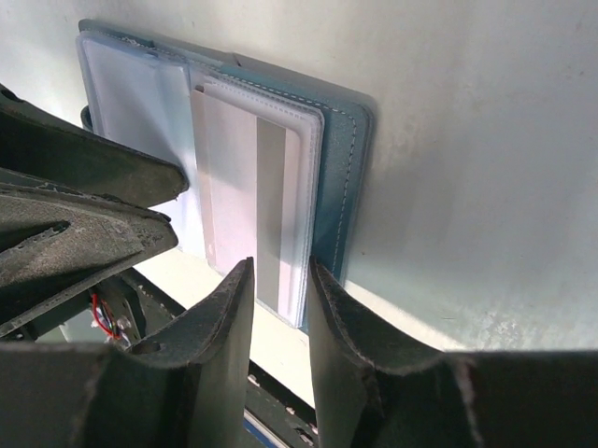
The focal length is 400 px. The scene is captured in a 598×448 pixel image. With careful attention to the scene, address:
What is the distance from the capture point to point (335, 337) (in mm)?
80

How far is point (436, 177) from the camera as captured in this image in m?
0.109

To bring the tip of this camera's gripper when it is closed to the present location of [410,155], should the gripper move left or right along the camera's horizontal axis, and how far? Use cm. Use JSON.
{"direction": "right", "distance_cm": 3.8}

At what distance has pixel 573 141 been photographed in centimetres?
8.5

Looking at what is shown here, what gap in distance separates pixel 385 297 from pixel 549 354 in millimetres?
109

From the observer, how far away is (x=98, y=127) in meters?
0.203

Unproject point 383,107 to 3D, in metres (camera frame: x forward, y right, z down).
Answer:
(0.110, 0.023, -0.032)

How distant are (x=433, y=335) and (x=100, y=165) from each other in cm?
14.9

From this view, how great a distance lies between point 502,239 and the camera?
0.105 meters

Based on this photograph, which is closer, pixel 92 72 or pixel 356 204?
pixel 356 204

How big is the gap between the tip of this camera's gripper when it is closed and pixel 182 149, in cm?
6.9

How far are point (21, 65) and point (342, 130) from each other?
273mm

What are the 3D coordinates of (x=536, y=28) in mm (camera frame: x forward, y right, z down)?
(81, 47, -39)

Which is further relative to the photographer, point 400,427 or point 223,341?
point 223,341

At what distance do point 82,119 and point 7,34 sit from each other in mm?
113

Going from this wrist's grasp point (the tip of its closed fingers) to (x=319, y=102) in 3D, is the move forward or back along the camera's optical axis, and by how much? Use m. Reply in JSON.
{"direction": "back", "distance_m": 0.029}

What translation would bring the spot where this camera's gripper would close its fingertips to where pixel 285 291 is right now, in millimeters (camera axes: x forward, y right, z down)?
(17, 2, 11)

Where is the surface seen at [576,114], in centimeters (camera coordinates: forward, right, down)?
(8.3, 5.6, -2.2)

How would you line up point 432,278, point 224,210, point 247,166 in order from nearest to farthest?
point 432,278
point 247,166
point 224,210

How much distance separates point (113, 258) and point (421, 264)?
10.6cm

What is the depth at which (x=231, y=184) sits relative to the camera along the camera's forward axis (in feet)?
0.521

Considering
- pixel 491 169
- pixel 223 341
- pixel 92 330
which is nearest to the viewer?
pixel 223 341

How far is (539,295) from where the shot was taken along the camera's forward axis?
10.5 centimetres

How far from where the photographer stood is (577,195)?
8.9cm

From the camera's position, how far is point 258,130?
0.442 feet

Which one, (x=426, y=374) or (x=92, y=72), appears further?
(x=92, y=72)
